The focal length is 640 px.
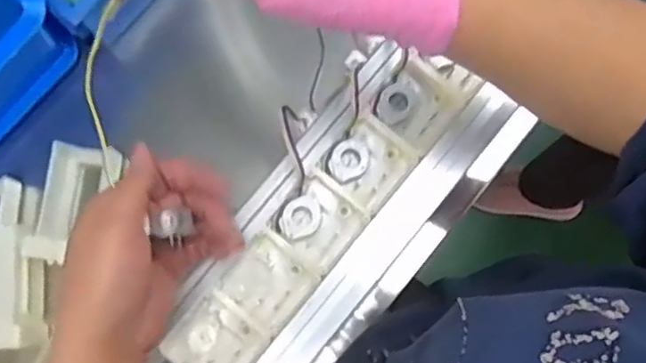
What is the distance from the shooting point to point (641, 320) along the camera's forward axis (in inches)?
9.82

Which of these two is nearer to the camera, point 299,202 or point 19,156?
point 299,202

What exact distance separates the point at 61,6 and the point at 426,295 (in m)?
0.377

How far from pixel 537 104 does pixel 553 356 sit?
142 millimetres

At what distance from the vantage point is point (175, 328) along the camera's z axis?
397mm

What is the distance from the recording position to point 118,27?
0.585 metres

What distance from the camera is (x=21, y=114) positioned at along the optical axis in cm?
58.9

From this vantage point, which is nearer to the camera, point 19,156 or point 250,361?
point 250,361

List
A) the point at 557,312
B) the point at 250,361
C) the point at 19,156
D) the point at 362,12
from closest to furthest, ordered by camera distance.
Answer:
1. the point at 557,312
2. the point at 362,12
3. the point at 250,361
4. the point at 19,156

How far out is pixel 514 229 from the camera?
1237 millimetres

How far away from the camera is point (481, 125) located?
434 mm

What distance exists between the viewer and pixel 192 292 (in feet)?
1.316

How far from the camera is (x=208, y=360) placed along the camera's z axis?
40.0cm

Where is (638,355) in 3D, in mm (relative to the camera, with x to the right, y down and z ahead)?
(116, 64, 230)

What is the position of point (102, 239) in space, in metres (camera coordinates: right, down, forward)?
(-0.109, 0.029, 0.317)

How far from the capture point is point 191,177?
1.179 ft

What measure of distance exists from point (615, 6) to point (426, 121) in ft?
0.474

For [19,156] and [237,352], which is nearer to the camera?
[237,352]

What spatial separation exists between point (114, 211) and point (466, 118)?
0.237 metres

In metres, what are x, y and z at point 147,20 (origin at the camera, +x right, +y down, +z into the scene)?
(-0.166, -0.153, 0.617)

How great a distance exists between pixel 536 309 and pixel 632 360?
0.051 m

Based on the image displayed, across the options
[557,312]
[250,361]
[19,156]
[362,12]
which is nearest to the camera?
[557,312]
